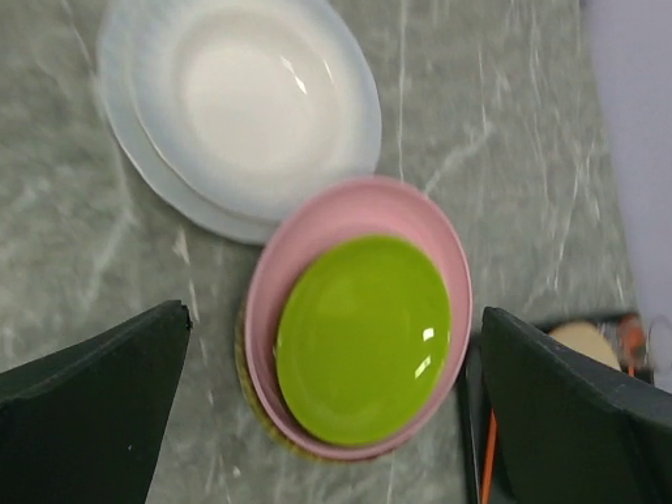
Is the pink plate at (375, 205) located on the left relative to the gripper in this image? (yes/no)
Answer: no
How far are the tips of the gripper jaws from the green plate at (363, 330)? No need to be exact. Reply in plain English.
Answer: The distance separating the green plate at (363, 330) from the fingertips is 0.23 m.
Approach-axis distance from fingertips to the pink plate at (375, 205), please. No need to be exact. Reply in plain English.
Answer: Counting only the direction the gripper points, the pink plate at (375, 205) is ahead of the jaw tips by 0.19 m.
